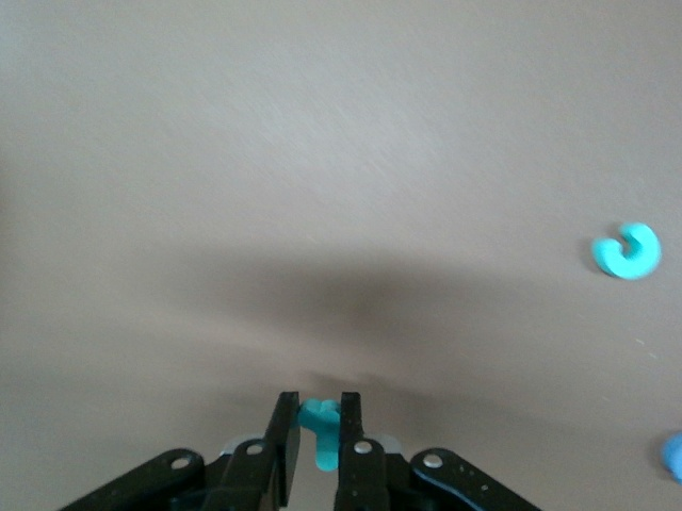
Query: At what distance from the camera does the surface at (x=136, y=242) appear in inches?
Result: The depth is 7.7 inches.
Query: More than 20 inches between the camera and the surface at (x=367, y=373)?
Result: No
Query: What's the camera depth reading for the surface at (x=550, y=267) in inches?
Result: Maybe 7.5 inches.
